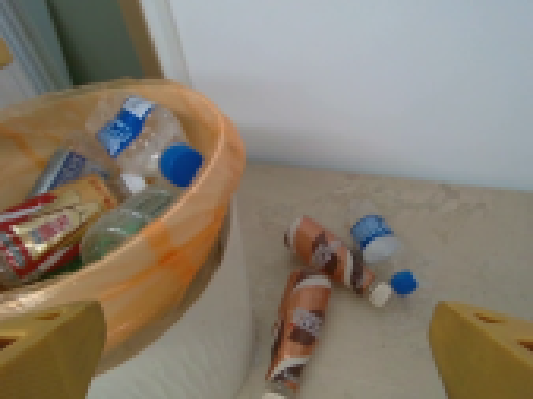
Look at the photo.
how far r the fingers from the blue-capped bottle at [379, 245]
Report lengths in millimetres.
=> Around 395 millimetres, I'd say.
